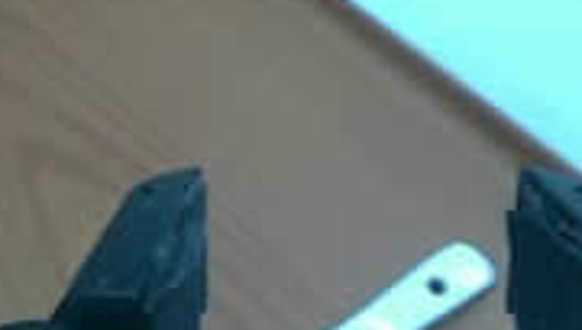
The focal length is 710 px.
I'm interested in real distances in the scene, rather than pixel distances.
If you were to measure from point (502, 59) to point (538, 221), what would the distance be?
179mm

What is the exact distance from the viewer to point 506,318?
8.15 inches

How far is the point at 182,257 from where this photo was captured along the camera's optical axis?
3.28 inches

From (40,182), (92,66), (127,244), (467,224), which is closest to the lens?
(127,244)

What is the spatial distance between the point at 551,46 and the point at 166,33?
148 millimetres

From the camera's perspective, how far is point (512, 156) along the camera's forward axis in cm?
23.2

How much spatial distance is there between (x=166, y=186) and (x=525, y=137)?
16.1 cm

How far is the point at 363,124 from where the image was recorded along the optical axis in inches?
9.75

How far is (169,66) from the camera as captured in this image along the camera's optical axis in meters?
0.274

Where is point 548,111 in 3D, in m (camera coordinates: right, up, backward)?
(0.090, 0.018, -0.244)

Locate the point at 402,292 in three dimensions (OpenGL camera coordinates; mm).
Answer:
(33, -37, -203)

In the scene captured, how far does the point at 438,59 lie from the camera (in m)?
0.262

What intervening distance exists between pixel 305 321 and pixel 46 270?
91mm

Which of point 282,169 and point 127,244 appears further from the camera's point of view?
point 282,169

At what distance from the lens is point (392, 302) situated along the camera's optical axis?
0.202 metres

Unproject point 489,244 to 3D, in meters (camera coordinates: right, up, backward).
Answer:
(0.063, -0.025, -0.219)

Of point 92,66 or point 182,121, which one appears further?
point 92,66

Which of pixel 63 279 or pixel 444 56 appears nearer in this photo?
pixel 63 279

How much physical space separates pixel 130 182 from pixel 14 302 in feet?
0.183

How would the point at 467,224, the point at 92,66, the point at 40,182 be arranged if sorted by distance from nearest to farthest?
1. the point at 467,224
2. the point at 40,182
3. the point at 92,66

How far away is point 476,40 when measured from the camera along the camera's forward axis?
10.38 inches

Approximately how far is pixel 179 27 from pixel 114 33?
27 millimetres

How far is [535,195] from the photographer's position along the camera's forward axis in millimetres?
95
